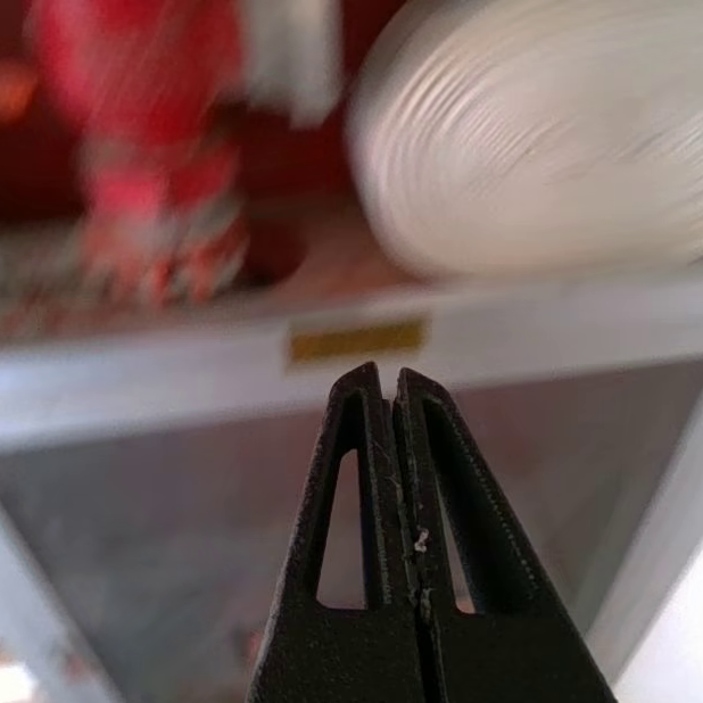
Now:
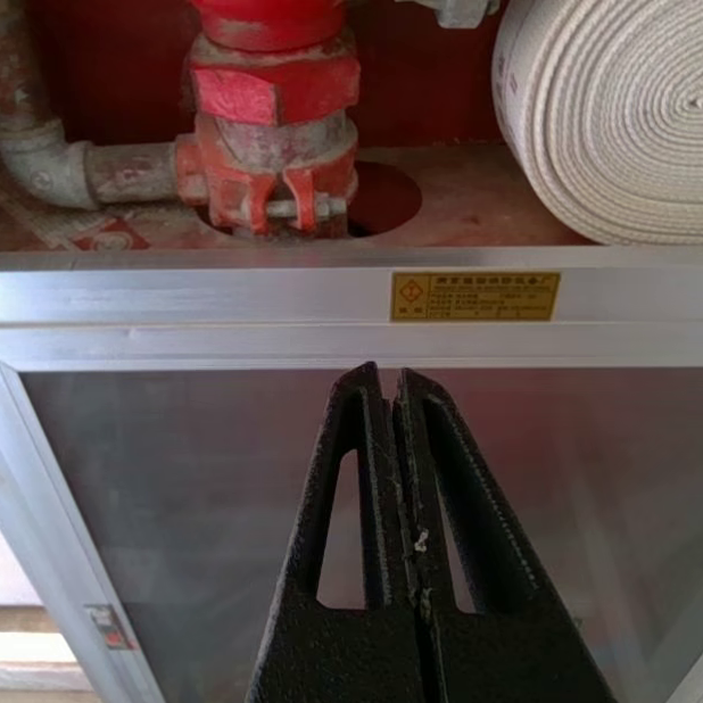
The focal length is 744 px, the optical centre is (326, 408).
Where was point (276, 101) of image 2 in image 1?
[166, 191]
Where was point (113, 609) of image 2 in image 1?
[74, 639]
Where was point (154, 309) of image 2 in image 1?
[78, 380]
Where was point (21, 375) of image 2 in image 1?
out of view
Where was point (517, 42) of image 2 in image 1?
[366, 119]
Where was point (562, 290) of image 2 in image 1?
[433, 324]
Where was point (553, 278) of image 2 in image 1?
[423, 317]
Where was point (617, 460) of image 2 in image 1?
[503, 454]
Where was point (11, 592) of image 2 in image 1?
out of view
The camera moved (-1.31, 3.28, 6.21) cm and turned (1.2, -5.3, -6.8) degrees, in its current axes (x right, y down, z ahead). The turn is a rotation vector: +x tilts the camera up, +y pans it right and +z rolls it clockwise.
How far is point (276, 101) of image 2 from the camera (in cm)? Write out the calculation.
Same point in image 1: (166, 191)
Lens distortion: small
With the camera's turn undone = (166, 191) rotated by (-1.2, 5.3, 6.8) degrees = (263, 198)
Disparity in y = 198 - 101 = 97 px
Pixels from centre = 198 - 408 = -210 px
Depth = (focal length * move down - pixels from centre * move ahead) / disparity = (744 * 3.28 - (-210) * 6.21) / 97 = (2440.32 - (-1304.1)) / 97 = 3744.42 / 97 = 38.6 cm
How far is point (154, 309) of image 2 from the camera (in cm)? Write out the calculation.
Same point in image 1: (78, 380)
Lens distortion: small
With the camera's turn undone = (78, 380) rotated by (-1.2, 5.3, 6.8) degrees = (156, 372)
Disparity in y = 372 - 309 = 63 px
Pixels from centre = 372 - 408 = -36 px
Depth = (focal length * move down - pixels from centre * move ahead) / disparity = (744 * 3.28 - (-36) * 6.21) / 63 = (2440.32 - (-223.56)) / 63 = 2663.88 / 63 = 42.3 cm
